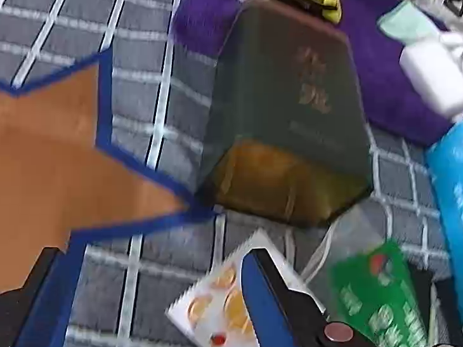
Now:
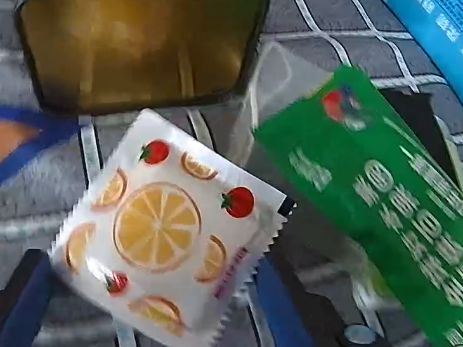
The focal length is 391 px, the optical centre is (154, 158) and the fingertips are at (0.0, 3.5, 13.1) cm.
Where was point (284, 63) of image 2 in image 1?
[354, 218]
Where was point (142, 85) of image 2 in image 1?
[260, 200]
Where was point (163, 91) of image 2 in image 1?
[272, 208]
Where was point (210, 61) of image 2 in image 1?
[310, 203]
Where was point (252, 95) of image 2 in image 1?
[329, 236]
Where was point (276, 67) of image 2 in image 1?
[348, 220]
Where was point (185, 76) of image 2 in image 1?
[289, 204]
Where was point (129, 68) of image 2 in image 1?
[255, 185]
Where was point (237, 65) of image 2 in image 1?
[327, 213]
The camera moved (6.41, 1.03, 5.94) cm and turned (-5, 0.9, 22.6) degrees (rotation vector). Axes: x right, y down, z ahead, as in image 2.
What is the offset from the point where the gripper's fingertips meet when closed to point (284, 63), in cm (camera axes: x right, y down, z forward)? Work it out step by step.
Match in image 1: (354, 218)
Lens distortion: too large to triangulate
Depth by eye: about 16.0 cm
Right of the camera: about 5.6 cm
Down from the camera: about -4.1 cm
From the fingertips = (right, down, depth) - fingertips = (5.6, -4.1, 16.0) - (0.0, 3.5, 13.1) = (5.6, -7.6, 2.9) cm
Between the fingers? no
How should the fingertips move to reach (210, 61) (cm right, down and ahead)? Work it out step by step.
Match in image 1: (310, 203)
Lens distortion: too large to triangulate
Depth by eye: about 13.8 cm
Right of the camera = (x - centre x) * depth / focal length = (210 - 154) * 13.8 / 391 = 2.0 cm
Down from the camera = (y - centre y) * depth / focal length = (61 - 158) * 13.8 / 391 = -3.4 cm
From the fingertips = (right, down, depth) - fingertips = (2.0, -3.4, 13.8) - (0.0, 3.5, 13.1) = (2.0, -6.9, 0.7) cm
Between the fingers? no
